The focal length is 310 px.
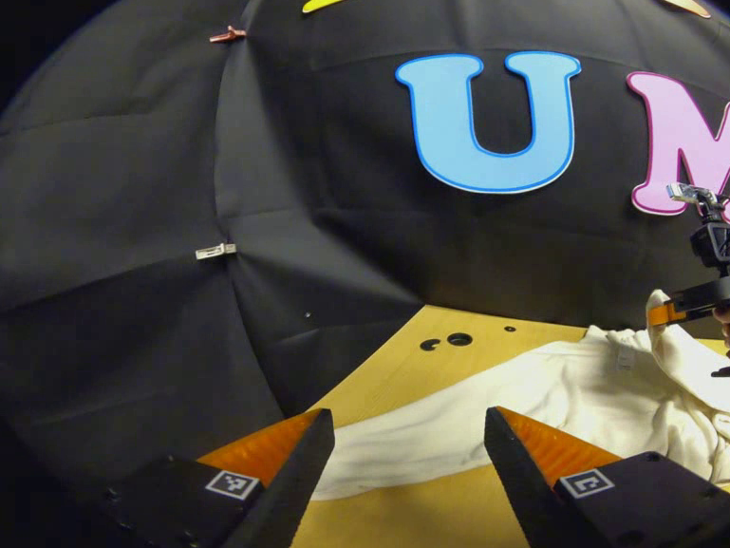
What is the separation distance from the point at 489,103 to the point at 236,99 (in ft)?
1.755

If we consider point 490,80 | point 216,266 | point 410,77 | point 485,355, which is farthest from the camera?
point 216,266

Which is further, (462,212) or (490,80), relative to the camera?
(462,212)

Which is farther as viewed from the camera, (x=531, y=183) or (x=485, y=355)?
(x=485, y=355)

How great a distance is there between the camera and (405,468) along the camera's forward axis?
0.284 metres

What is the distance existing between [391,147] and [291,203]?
0.268 metres

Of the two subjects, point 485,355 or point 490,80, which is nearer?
point 490,80

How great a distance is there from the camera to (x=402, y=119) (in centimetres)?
46.8

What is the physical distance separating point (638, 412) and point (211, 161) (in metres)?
0.921

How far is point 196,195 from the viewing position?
0.546 meters

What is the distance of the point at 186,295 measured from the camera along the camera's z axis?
0.561 m

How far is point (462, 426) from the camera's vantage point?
0.341m

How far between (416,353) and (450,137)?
453 millimetres

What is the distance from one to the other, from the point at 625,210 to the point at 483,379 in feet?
1.313

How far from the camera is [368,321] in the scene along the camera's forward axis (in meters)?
0.775

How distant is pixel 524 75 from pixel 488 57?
7.1 cm

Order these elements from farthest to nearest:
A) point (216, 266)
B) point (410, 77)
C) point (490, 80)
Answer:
point (216, 266), point (410, 77), point (490, 80)

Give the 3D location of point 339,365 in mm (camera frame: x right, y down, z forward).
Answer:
(-76, 284, 802)

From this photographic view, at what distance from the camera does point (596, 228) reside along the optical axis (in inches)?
15.42

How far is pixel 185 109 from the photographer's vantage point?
0.467 m

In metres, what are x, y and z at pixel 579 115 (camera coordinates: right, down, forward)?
(0.309, -0.278, 0.311)

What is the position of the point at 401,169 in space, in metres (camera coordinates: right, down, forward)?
(0.062, -0.220, 0.529)

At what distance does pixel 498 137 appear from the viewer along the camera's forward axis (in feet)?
1.305
